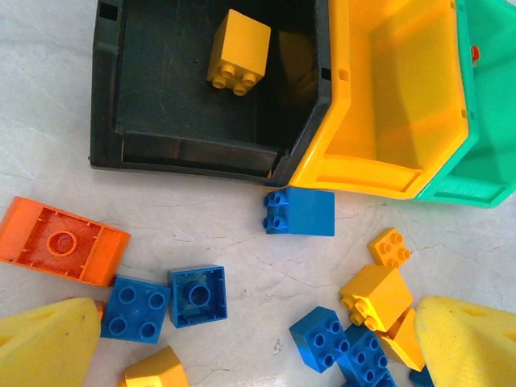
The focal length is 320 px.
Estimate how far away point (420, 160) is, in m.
0.250
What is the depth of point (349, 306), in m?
0.245
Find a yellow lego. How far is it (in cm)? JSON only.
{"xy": [240, 40], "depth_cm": 20.8}
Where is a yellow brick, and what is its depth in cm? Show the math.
Location: (388, 249)
Edges: (381, 234), (397, 267)
Size in pixels = √((397 − 381)² + (267 − 234)²) = 37 px
True size ≈ 3.2 cm
Depth = focal length × true size / size in pixels = 320 × 3.2 / 37 = 27.7 cm
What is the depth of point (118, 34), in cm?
13.1
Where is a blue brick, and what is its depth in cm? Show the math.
Location: (300, 211)
Edges: (266, 209), (334, 212)
Size in pixels = √((334 − 266)² + (212 − 209)²) = 68 px
True size ≈ 4.8 cm
Depth = focal length × true size / size in pixels = 320 × 4.8 / 68 = 22.6 cm
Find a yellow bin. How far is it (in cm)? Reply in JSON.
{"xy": [395, 124], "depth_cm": 27.4}
